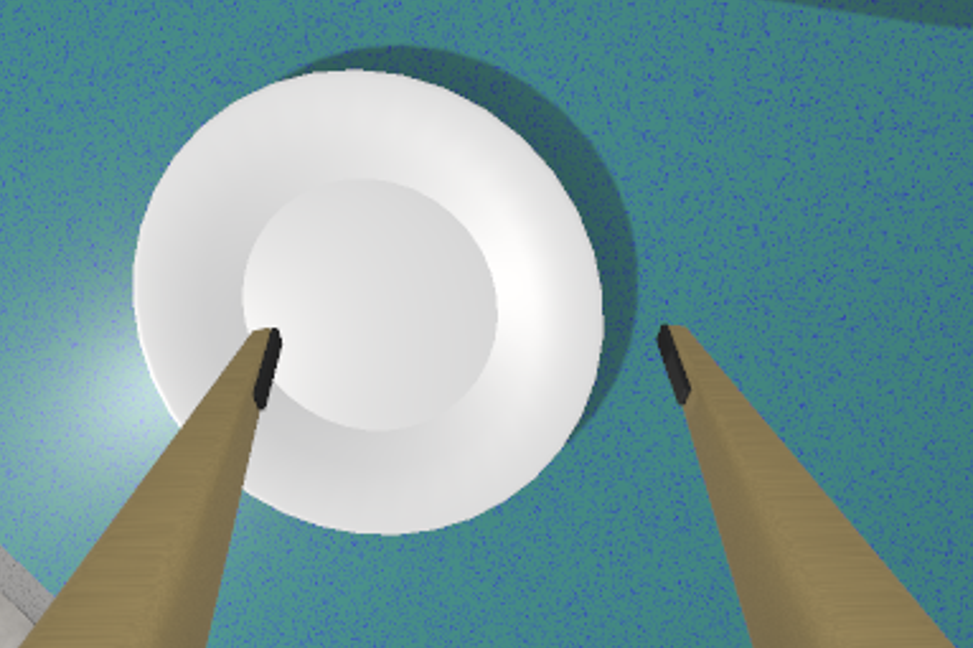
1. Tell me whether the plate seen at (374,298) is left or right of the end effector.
left
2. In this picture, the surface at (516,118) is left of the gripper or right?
right
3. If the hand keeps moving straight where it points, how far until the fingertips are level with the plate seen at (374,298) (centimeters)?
approx. 11.6 cm
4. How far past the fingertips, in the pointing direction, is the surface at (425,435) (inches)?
approx. 2.9 in
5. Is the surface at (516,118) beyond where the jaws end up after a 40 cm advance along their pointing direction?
nope
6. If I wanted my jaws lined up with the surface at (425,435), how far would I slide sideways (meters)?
left by 0.020 m
